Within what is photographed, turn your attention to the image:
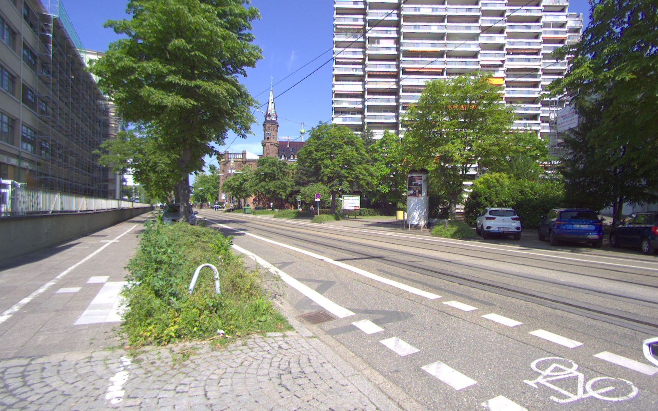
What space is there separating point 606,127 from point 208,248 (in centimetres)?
1607

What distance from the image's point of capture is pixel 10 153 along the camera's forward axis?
3028cm

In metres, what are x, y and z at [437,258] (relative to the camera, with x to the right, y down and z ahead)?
(3.04, 1.38, 9.70)

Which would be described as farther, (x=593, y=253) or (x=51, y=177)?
(x=51, y=177)

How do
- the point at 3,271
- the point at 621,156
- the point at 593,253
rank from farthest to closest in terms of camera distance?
the point at 621,156 → the point at 593,253 → the point at 3,271

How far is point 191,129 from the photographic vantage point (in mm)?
12169

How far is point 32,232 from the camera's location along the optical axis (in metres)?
9.36

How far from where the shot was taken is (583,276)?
23.5 ft

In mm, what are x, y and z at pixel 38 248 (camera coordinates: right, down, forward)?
(-8423, 1117, 9694)

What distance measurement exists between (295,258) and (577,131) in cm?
1815

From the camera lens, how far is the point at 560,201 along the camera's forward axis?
67.2 feet

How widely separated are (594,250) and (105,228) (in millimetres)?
22395

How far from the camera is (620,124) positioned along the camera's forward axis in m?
13.5

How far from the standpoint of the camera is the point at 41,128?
123 feet

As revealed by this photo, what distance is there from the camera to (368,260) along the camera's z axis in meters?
9.08

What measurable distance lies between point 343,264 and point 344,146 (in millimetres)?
28147

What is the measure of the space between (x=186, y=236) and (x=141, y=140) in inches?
711

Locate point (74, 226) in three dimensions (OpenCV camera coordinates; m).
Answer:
(-10.51, 0.72, 13.80)

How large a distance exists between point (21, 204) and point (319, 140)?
98.0 ft

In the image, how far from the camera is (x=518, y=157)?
4503cm

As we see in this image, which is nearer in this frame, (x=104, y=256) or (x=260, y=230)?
(x=104, y=256)

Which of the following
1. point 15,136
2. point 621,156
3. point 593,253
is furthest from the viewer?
point 15,136
